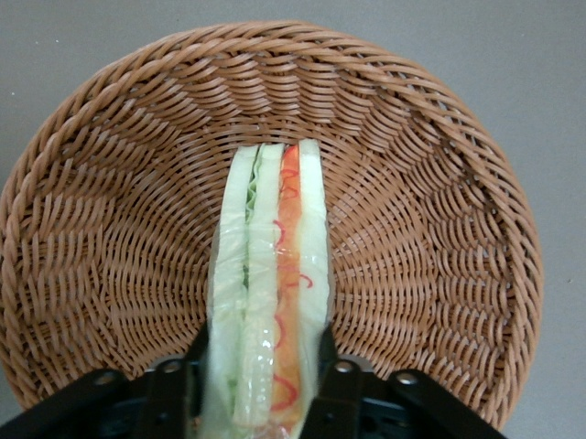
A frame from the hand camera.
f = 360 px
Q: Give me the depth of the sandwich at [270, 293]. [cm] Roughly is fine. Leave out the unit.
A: 14
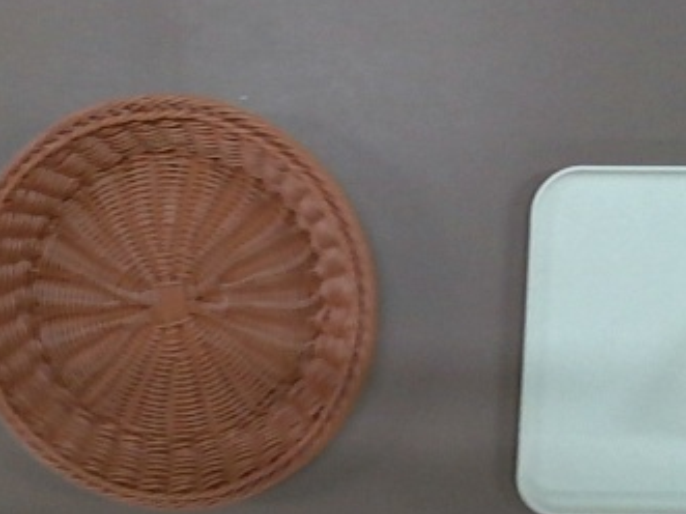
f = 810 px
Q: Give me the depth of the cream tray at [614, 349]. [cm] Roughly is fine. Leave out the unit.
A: 62
